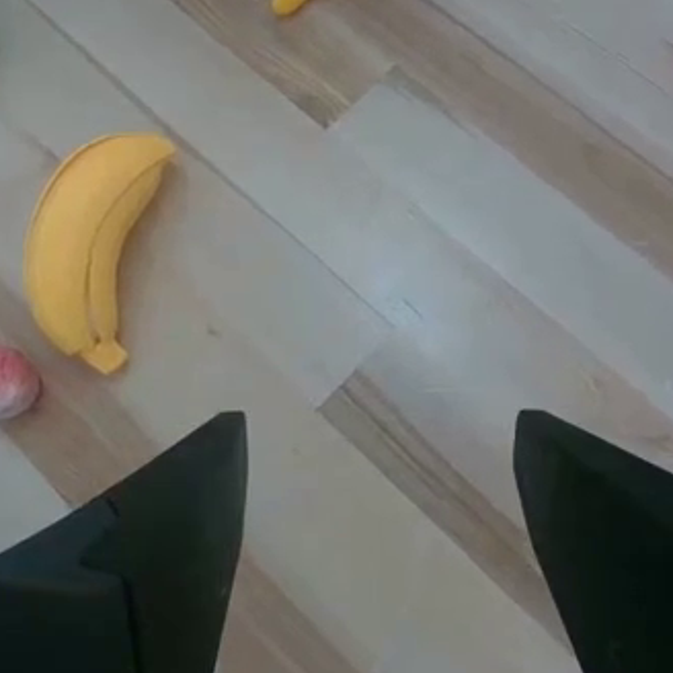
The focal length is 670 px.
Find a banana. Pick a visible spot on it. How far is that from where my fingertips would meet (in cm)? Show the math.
Where the fingertips would meet: pixel (384, 434), depth ≈ 10.9 cm
Banana: pixel (101, 189), depth ≈ 25.0 cm
Ahead = object depth − fingertip depth = 25.0 − 10.9 = 14.1 cm
Right of the fingertips ≈ -9.2 cm
Down from the fingertips ≈ -6.8 cm
Distance = √(ahead² + right² + down²) = √(14.1² + (-9.2)² + (-6.8)²) = 18.2 cm
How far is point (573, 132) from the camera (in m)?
0.277
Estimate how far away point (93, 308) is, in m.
0.247
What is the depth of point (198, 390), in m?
0.257
